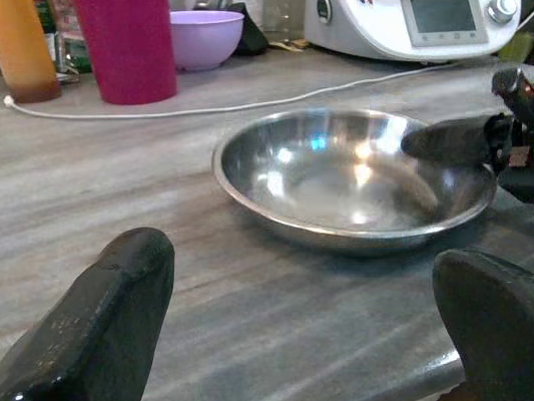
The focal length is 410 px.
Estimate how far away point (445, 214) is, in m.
0.230
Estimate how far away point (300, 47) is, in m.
0.652
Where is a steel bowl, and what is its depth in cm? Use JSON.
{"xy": [328, 178], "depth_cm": 26.6}
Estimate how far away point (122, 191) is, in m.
0.266
